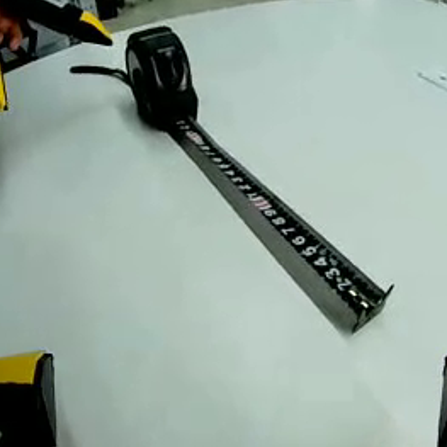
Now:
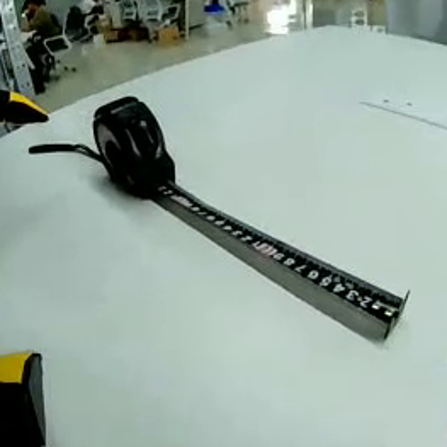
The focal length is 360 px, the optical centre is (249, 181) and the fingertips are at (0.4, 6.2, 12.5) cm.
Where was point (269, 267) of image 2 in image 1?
[258, 223]
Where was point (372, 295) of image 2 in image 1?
[353, 279]
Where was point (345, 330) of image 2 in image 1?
[315, 310]
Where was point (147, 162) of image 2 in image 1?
[168, 93]
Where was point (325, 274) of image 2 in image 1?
[311, 243]
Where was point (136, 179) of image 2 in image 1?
[155, 108]
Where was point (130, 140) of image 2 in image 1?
[153, 68]
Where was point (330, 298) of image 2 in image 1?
[308, 271]
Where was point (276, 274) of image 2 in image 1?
[263, 232]
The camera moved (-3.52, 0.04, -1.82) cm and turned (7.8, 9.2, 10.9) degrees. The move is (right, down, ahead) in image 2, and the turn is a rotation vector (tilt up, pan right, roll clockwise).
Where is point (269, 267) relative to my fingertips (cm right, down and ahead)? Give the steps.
In image 1: (258, 223)
Lens distortion: small
Without the rotation = (258, 223) rotated by (-7.8, -9.2, -10.9) degrees = (213, 277)
Shift in x = 213 − 269 = -56 px
Pixels from centre = 213 − 249 = -36 px
Depth = (focal length × move right − pixels from centre × move ahead) ÷ shift = (360 × (-3.52) − (-36) × (-1.82)) ÷ (-56) = (-1267.2 − 65.52) ÷ (-56) = -1332.72 ÷ (-56) = 23.8 cm
Right of the camera = (x − centre x) × depth ÷ focal length = (269 − 249) × 23.8 ÷ 360 = 1.3 cm
Down from the camera = (y − centre y) × depth ÷ focal length = (267 − 181) × 23.8 ÷ 360 = 5.7 cm
Offset = (right, down, depth) − fingertips = (1.3, 5.7, 23.8) − (0.4, 6.2, 12.5) = (0.9, -0.5, 11.3) cm
Would the fingertips close on that exact spot? no
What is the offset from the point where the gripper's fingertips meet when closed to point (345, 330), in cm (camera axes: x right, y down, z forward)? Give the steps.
In image 1: (315, 310)
Lens distortion: too large to triangulate
Depth ≈ 19.5 cm
Right of the camera ≈ 5.7 cm
Down from the camera ≈ 8.8 cm
Offset = (right, down, depth) − fingertips = (5.7, 8.8, 19.5) − (0.4, 6.2, 12.5) = (5.3, 2.6, 7.0) cm
Would the fingertips close on that exact spot? no
